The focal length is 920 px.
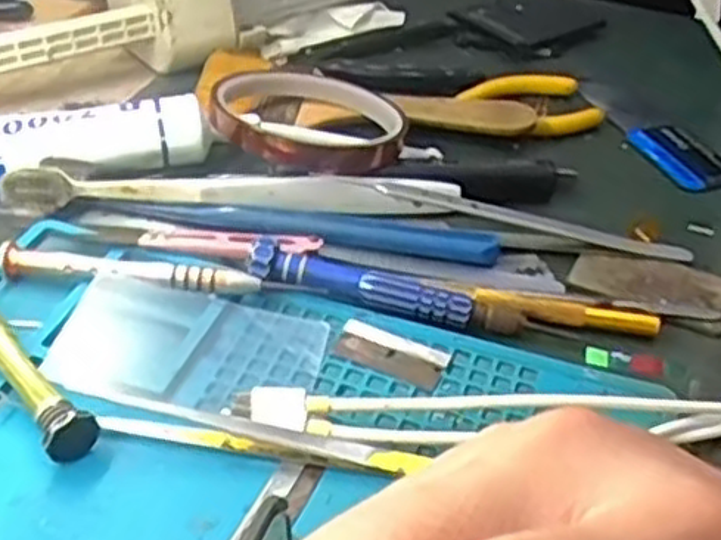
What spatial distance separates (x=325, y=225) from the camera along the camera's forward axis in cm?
36.7

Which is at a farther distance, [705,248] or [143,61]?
[143,61]

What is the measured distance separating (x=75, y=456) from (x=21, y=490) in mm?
18

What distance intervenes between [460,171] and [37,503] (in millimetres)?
219

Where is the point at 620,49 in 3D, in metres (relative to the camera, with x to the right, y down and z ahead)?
(0.148, -0.126, 0.534)

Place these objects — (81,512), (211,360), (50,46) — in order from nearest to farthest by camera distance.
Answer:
1. (81,512)
2. (211,360)
3. (50,46)

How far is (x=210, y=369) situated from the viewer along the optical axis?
30.6 cm

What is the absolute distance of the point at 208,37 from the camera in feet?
1.532

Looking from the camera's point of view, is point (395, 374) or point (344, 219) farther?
point (344, 219)

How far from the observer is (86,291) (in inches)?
12.69

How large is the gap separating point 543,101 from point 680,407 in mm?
236

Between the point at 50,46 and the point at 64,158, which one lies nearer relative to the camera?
the point at 64,158

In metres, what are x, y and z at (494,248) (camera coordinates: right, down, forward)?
(0.052, -0.008, 0.359)

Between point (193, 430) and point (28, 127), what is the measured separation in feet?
0.585

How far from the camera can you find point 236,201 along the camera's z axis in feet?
1.219

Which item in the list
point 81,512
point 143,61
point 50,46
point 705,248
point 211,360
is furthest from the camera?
point 143,61

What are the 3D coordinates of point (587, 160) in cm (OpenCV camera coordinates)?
(10.6, -5.1, 43.6)

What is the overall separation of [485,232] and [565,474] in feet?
0.834

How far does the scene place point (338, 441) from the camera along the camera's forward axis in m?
0.278

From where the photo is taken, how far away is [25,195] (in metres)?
0.358

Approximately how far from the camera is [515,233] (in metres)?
0.373

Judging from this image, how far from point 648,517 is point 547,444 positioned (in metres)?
0.020

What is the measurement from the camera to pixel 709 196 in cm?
41.6
